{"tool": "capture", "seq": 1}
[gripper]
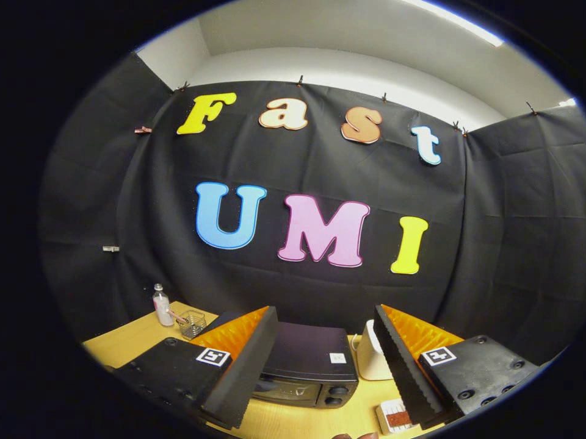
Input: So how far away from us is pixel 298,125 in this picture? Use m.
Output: Approx. 0.865 m
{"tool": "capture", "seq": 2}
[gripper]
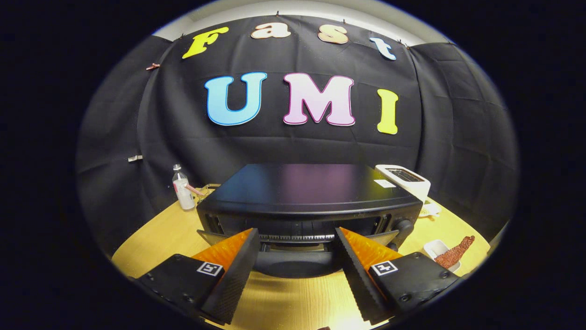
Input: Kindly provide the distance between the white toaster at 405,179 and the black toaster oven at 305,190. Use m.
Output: Approx. 0.323 m
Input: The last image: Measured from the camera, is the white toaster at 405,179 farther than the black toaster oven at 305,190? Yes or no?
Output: Yes
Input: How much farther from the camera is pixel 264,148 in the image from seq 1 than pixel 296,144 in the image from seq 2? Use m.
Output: 0.125 m
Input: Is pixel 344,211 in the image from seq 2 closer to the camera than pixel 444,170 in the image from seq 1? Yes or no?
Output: Yes
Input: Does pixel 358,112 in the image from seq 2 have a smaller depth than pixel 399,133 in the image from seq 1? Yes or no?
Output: Yes
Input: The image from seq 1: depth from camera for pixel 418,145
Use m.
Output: Approx. 0.862 m
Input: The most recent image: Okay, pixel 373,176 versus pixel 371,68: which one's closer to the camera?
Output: Pixel 373,176
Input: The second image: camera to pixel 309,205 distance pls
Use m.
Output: Approx. 0.187 m
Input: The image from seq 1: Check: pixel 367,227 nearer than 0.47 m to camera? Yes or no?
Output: No
